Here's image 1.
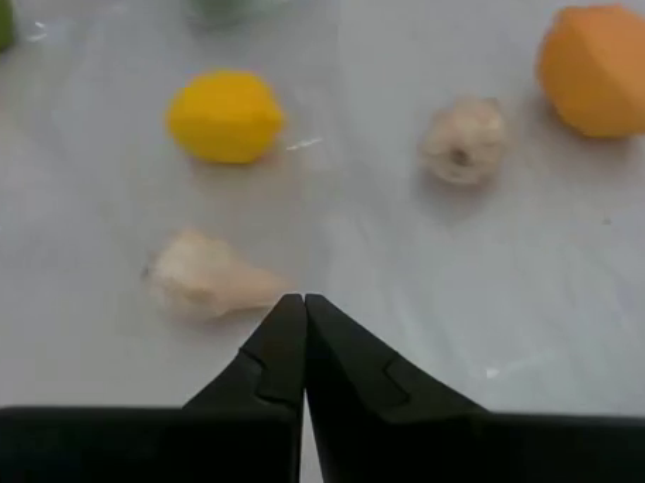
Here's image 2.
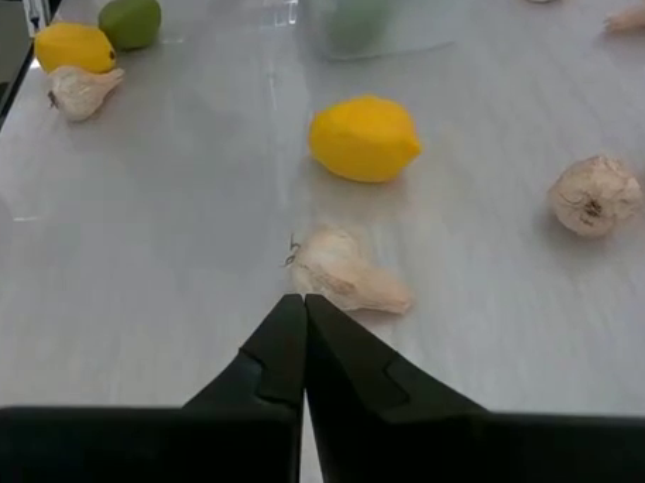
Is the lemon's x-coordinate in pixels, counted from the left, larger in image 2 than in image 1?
Yes
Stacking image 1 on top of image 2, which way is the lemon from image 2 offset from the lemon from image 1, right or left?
Right
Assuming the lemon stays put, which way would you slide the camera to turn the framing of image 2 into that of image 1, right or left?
Right
